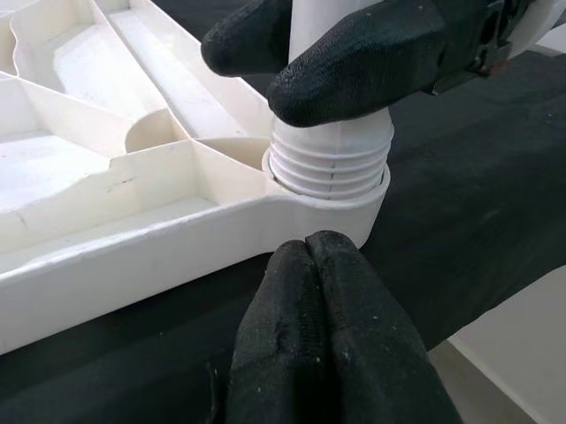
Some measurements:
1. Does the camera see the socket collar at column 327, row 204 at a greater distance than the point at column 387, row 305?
yes
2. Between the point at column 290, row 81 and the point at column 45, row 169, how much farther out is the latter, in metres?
0.120 m
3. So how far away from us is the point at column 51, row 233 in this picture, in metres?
0.174 m
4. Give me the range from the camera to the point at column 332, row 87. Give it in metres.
0.093 m
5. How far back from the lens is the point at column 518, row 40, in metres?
0.124 m
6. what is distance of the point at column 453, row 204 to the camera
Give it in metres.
0.215 m
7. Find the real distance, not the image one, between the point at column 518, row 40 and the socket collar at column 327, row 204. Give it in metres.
0.089 m
